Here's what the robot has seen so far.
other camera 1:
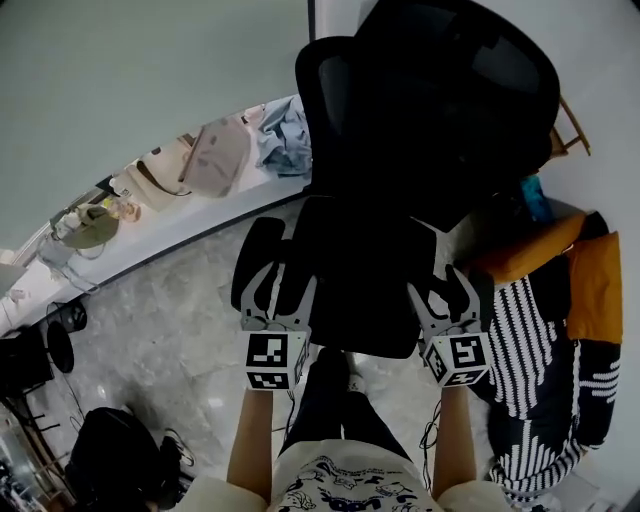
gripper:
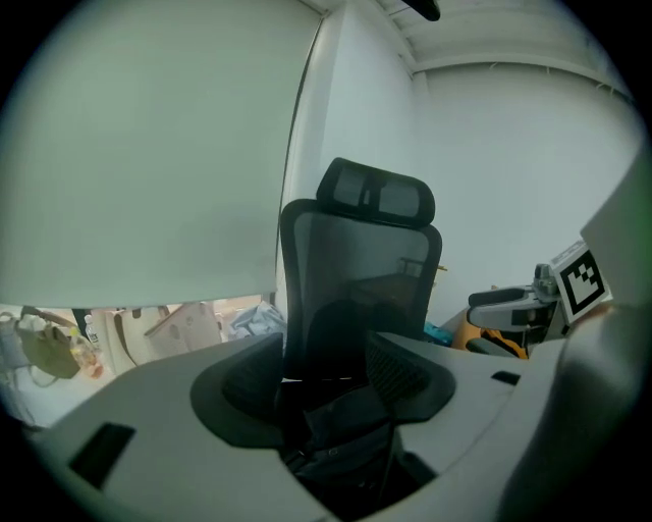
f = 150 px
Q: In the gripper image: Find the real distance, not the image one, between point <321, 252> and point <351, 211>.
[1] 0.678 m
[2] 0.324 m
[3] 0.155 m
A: 3
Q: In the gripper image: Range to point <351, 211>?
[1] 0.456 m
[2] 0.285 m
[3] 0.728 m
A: 1
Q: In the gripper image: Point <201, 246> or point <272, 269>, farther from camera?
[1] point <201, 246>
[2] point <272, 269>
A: 2
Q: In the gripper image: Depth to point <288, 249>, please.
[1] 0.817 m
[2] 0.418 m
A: 2
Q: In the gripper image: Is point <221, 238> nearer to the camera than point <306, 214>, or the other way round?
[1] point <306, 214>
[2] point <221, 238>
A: 1
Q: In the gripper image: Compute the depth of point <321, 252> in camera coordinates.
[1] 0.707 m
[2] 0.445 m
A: 2
